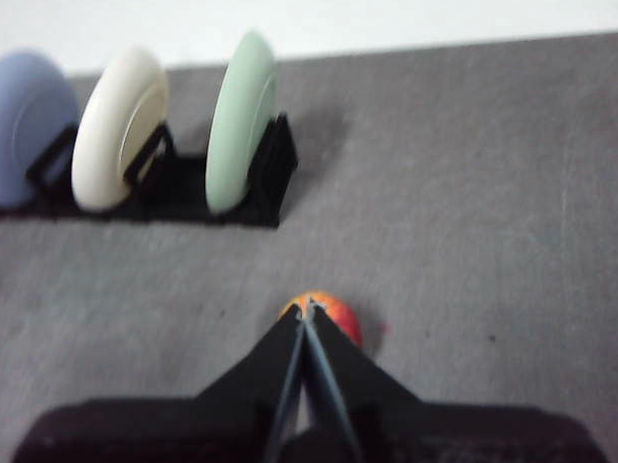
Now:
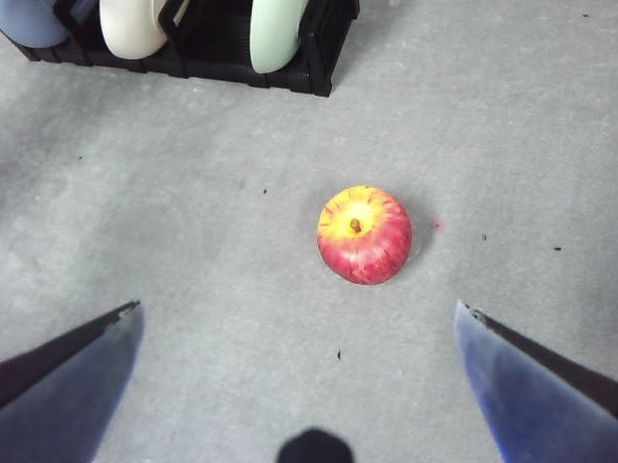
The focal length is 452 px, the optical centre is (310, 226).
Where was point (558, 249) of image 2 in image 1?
[492, 339]
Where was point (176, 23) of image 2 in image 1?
[140, 179]
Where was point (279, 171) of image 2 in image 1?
[235, 295]
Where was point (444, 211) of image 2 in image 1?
[389, 316]
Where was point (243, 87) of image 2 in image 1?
[199, 227]
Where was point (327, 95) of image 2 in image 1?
[276, 226]
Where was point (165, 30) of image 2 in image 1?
[129, 184]
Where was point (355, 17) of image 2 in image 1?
[295, 169]
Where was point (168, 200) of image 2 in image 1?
[126, 332]
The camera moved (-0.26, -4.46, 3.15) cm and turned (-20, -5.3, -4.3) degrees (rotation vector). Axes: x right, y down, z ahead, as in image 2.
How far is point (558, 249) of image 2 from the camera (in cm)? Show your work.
Same point in image 1: (492, 339)
Lens distortion: small
Corrected for the turn = (492, 339) rotated by (20, 5.3, 4.3) degrees = (533, 195)
Parallax in y = 195 - 249 = -54 px
Pixels from centre = 195 - 226 = -31 px
Depth = (focal length * move down - pixels from centre * move ahead) / parallax = (452 * (-4.46) - (-31) * 3.15) / (-54) = (-2015.92 - (-97.65)) / (-54) = -1918.27 / (-54) = 35.5 cm
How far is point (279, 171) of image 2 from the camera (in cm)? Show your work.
Same point in image 1: (235, 295)
Lens distortion: small
Corrected for the turn = (235, 295) rotated by (20, 5.3, 4.3) degrees = (278, 131)
Parallax in y = 131 - 171 = -40 px
Pixels from centre = 131 - 226 = -95 px
Depth = (focal length * move down - pixels from centre * move ahead) / parallax = (452 * (-4.46) - (-95) * 3.15) / (-40) = (-2015.92 - (-299.25)) / (-40) = -1716.67 / (-40) = 42.9 cm
